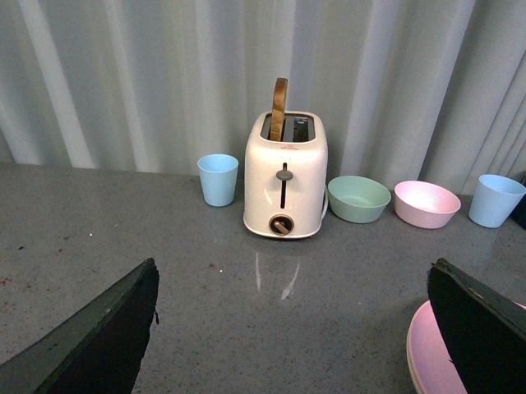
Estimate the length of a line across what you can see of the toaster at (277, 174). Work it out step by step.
Real size ≈ 12.3 cm
Edges: (244, 174), (325, 175)
Size in the image = sqrt((325 - 244)^2 + (175 - 174)^2) = 81 px
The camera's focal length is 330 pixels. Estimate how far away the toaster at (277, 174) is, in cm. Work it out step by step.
Depth = focal length * real size / size in the image = 330 * 12.3 / 81 = 50.1 cm
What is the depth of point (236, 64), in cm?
63.9
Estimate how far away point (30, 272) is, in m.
0.480
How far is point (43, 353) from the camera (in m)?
0.062
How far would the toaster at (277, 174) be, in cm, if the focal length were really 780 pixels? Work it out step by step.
Depth = focal length * real size / size in the image = 780 * 12.3 / 81 = 118.4 cm
